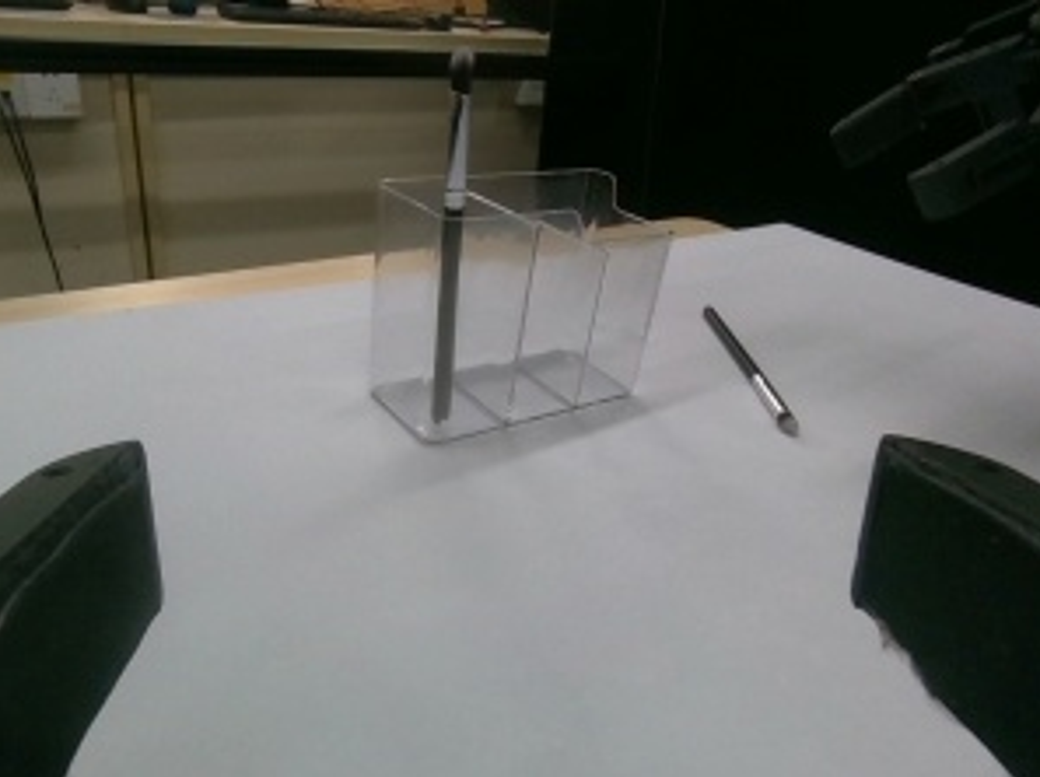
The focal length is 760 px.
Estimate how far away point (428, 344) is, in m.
0.310
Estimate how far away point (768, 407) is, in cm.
39.1
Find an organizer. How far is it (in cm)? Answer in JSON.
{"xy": [562, 260], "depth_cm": 31.7}
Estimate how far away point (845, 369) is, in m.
0.443
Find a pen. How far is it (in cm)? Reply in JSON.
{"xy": [758, 379], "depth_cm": 41.0}
